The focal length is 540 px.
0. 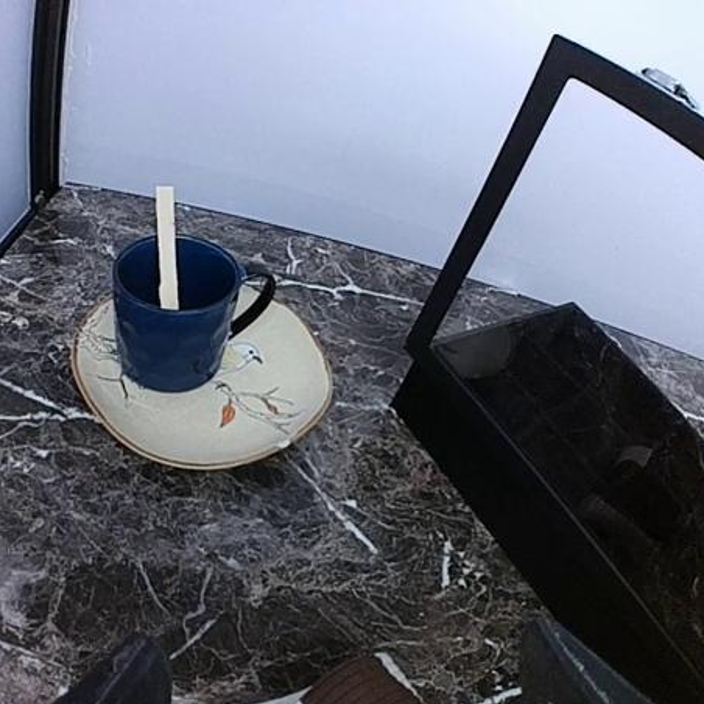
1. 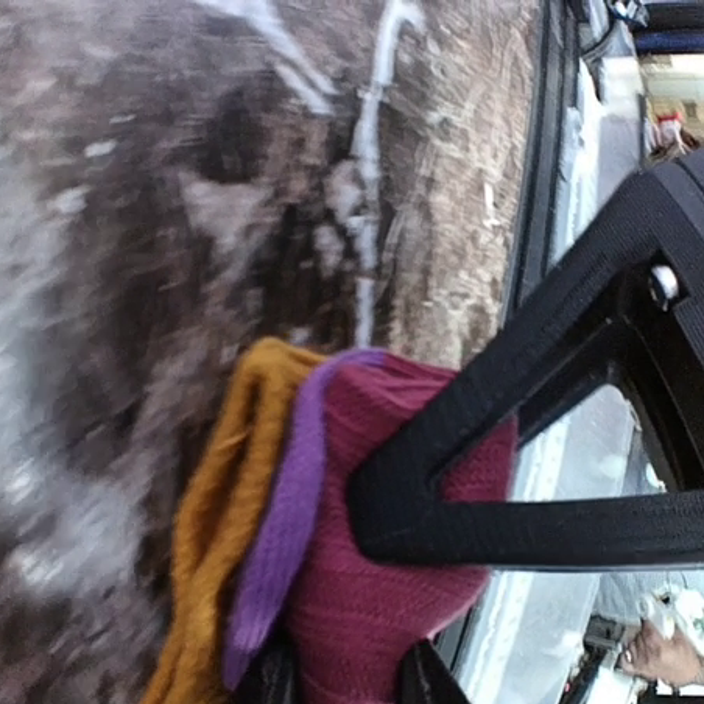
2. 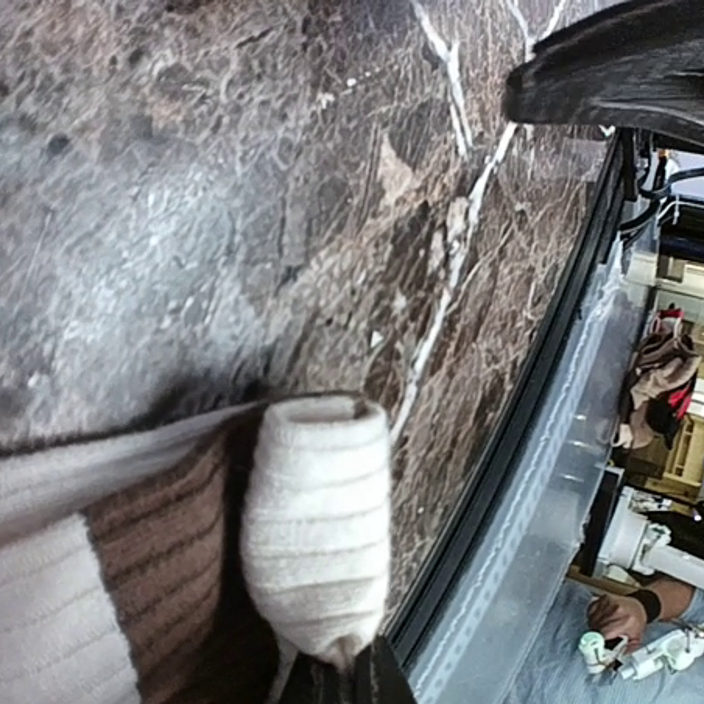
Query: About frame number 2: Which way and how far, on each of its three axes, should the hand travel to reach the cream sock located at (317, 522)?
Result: Left: 0.2 in / up: 1.3 in / back: 0.0 in
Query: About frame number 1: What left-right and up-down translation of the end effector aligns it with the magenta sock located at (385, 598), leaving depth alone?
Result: Right: 0.2 in / up: 0.7 in
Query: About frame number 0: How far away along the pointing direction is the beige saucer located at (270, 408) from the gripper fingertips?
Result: Roughly 11.6 in
